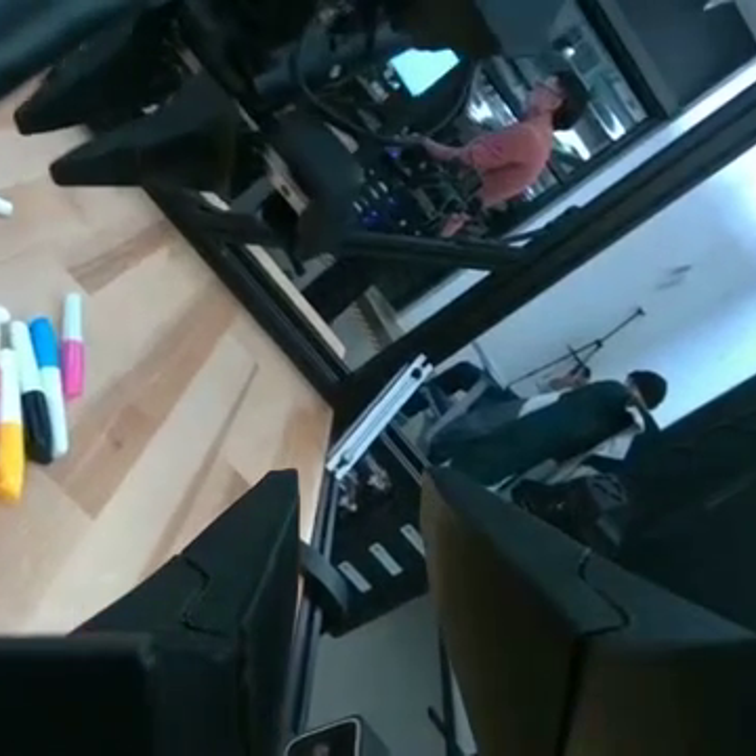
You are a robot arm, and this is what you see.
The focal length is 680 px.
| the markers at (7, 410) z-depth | 313mm. |
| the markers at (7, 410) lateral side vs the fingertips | Left. |
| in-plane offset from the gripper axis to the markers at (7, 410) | 148mm to the left / 63mm down. |
